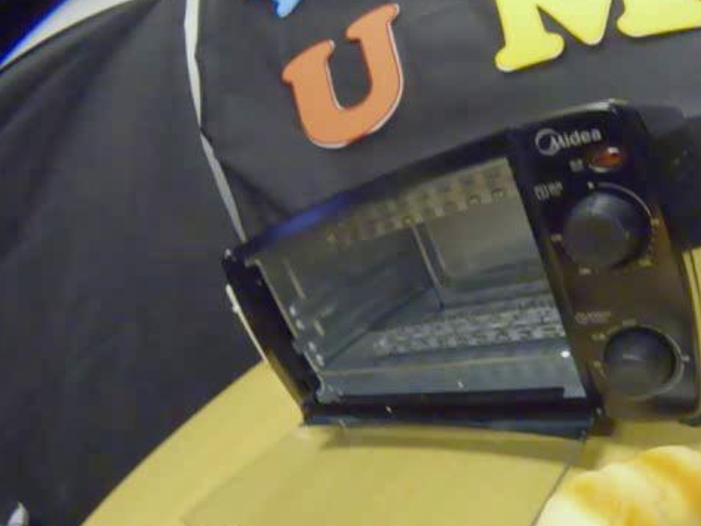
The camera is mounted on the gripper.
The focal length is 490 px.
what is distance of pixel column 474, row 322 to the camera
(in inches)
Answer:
15.4
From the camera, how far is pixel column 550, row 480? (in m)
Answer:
0.221
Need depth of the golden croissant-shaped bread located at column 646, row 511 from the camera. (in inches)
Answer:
4.0
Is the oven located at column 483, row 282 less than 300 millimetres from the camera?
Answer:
No.
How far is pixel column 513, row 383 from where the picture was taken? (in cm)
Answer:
28.0
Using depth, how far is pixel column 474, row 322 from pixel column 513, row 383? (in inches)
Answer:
4.6
